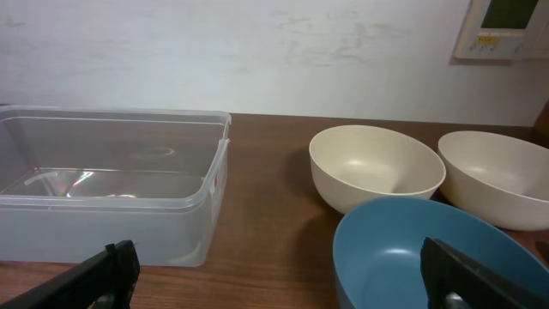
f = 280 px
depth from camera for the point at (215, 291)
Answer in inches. 10.2 inches.
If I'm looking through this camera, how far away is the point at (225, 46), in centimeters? 56.8 centimeters.
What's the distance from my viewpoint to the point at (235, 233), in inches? 12.7 inches.
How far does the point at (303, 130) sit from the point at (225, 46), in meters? 0.234 meters.
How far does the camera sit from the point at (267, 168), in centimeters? 43.6 centimeters.
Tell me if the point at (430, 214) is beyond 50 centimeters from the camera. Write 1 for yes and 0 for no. 0
